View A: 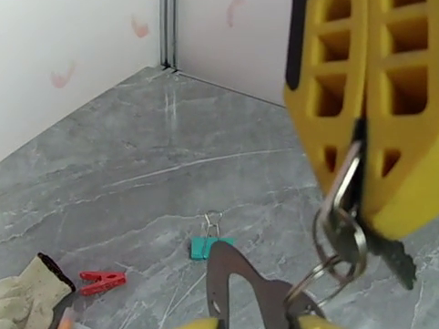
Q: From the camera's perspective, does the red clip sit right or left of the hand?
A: Left.
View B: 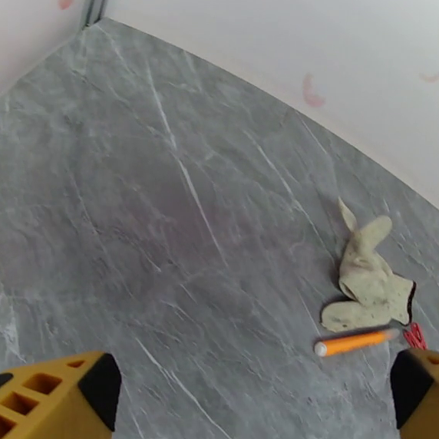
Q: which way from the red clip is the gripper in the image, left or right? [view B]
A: Left.
